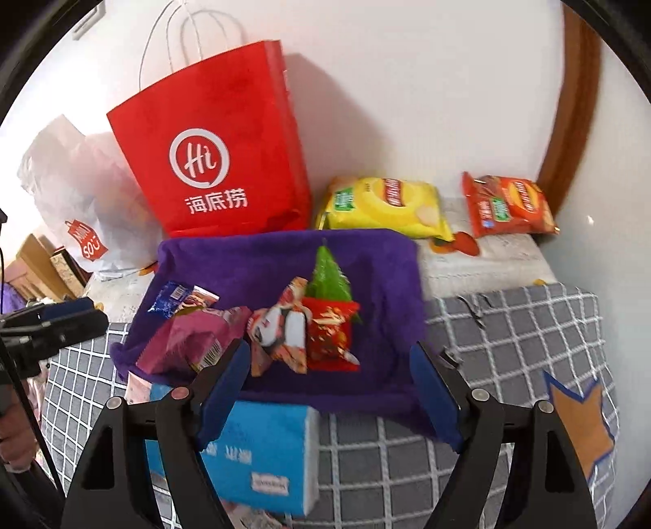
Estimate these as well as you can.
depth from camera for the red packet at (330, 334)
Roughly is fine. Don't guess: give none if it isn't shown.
22 cm

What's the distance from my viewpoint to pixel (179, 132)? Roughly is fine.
21 cm

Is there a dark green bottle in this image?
No

